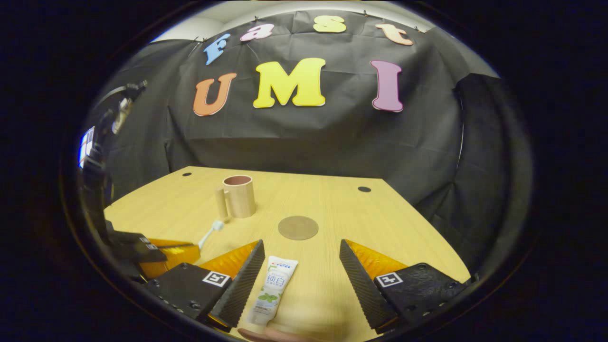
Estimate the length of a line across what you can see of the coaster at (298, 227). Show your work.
Actual size ≈ 9.3 cm
Edge pixels: (278, 228), (318, 228)
Size in pixels = 318 − 278 = 40 px
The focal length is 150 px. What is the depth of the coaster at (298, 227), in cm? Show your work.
Depth = focal length × actual size ÷ size in pixels = 150 × 9.3 ÷ 40 = 34.9 cm
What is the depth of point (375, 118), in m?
0.574
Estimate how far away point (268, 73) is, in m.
0.627
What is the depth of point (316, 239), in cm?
30.1
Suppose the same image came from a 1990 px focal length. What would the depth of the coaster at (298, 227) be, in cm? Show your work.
Depth = focal length × actual size ÷ size in pixels = 1990 × 9.3 ÷ 40 = 462.7 cm
